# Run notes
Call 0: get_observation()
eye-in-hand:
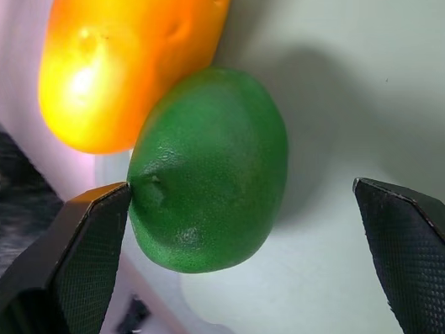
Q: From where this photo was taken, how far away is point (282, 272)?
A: I'd say 5.4 inches.
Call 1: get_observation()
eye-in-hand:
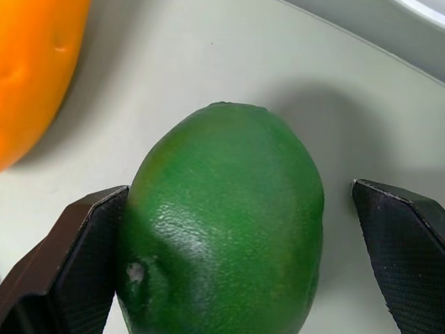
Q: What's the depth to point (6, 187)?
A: It's 6.0 inches away.
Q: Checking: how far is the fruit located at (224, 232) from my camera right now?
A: Maybe 2.6 inches.
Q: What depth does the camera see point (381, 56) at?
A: It's about 4.2 inches away.
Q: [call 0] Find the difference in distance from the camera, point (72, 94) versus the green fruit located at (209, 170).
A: Approximately 0.9 inches.
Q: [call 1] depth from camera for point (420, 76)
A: Estimated at 4.1 inches.
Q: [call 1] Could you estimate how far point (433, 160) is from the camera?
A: That's 4.0 inches.
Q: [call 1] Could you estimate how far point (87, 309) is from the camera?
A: Point (87, 309) sits about 2.6 inches away.
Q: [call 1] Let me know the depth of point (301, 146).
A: The depth is 3.3 inches.
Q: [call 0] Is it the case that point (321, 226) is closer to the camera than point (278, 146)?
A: No
